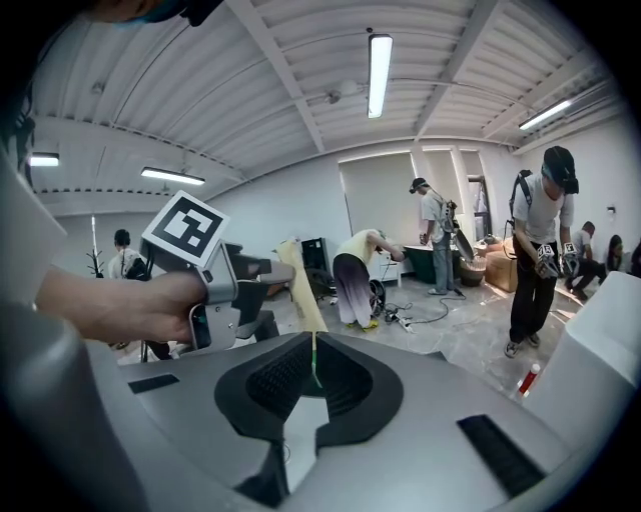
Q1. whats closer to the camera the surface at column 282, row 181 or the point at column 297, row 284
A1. Closer: the point at column 297, row 284

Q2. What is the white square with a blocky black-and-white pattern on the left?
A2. It is a fiducial marker, a printed tag that cameras can track.

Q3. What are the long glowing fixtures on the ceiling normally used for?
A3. Lighting the room

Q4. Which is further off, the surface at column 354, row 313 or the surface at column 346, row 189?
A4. The surface at column 346, row 189, it's more distant.

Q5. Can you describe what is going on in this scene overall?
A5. A wide fisheye view shows a large white room with a ribbed ceiling and strip lights, where several people are standing, bending or sitting. Parts of a grey gripper fill the foreground, and an arm reaches in from the left. Assorted items and a cable lie on the shiny grey floor.

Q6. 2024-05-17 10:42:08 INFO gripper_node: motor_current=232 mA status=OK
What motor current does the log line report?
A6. The log line reports a motor current of 232 mA.

